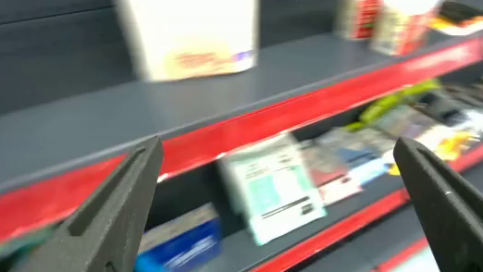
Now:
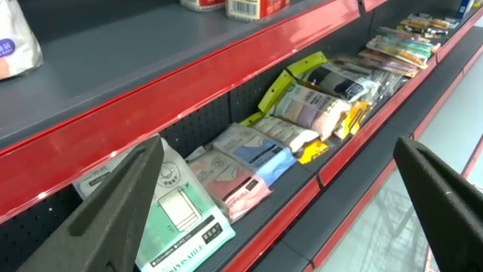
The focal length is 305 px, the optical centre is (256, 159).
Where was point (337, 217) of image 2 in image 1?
[412, 236]
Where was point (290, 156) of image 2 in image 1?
[382, 166]
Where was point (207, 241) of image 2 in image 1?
[303, 213]
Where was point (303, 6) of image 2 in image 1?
[434, 48]
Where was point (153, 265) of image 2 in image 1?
[260, 218]
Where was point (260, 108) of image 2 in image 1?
[362, 118]
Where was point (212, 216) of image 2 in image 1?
[308, 197]
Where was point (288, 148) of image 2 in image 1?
[382, 158]
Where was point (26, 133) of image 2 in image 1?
[256, 107]
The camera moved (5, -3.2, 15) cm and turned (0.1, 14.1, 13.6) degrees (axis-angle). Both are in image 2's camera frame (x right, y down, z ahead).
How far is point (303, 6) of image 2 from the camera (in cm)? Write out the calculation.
Same point in image 1: (434, 48)
Lens distortion: small
With the camera's turn undone = (434, 48) rotated by (-0.1, -14.1, -13.6) degrees = (318, 32)
Disparity in y = 32 − 6 = 26 px
Pixels from centre = 32 − 159 = -127 px
Depth = (focal length × move down − pixels from centre × move ahead) ÷ disparity = (305 × (-3.2) − (-127) × 15) ÷ 26 = (-976 − (-1905)) ÷ 26 = 929 ÷ 26 = 35.7 cm
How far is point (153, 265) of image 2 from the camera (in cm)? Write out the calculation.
Same point in image 1: (260, 218)
Lens distortion: small
With the camera's turn undone = (260, 218) rotated by (-0.1, -14.1, -13.6) degrees = (199, 226)
Disparity in x = 199 − 153 = 46 px
Pixels from centre = 199 − 256 = -57 px
Depth = (focal length × move right − pixels from centre × move ahead) ÷ disparity = (305 × 5 − (-57) × 15) ÷ 46 = (1525 − (-855)) ÷ 46 = 2380 ÷ 46 = 51.7 cm
